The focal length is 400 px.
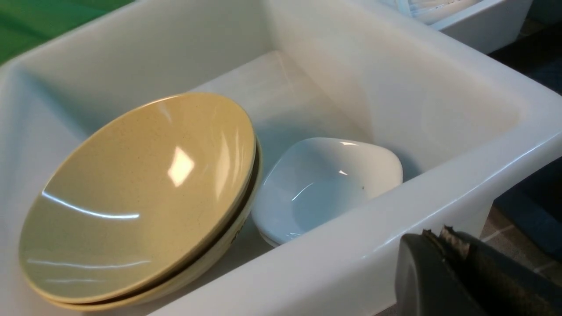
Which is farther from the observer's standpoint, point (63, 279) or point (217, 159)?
point (217, 159)

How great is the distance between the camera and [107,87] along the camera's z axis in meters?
0.60

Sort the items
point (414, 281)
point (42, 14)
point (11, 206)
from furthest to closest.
point (42, 14) > point (11, 206) > point (414, 281)

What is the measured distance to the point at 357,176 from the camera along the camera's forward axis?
16.52 inches

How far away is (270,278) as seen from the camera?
20.2 cm

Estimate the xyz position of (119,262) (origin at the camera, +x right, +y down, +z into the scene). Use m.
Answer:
(-0.158, 0.096, 0.385)

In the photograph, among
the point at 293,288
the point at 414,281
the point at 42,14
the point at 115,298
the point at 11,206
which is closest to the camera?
the point at 414,281

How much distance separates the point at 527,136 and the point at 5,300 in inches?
14.84

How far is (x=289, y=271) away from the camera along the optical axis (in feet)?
0.66

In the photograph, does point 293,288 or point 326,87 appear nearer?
point 293,288

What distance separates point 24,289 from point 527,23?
0.64m

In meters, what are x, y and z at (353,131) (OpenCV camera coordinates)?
(0.087, -0.039, 0.490)

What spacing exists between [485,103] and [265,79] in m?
0.41

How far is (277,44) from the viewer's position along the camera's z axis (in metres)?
0.66

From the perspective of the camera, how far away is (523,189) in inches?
13.82

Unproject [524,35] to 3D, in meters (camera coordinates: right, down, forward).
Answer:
(0.318, -0.168, 0.524)

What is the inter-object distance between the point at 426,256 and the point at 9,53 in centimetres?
63.0

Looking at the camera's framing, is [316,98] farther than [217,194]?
Yes

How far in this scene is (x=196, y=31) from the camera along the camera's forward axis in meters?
0.59

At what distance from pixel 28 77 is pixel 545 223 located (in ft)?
2.04

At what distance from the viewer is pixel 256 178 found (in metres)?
0.35

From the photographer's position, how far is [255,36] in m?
0.64

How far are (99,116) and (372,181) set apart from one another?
0.45 metres
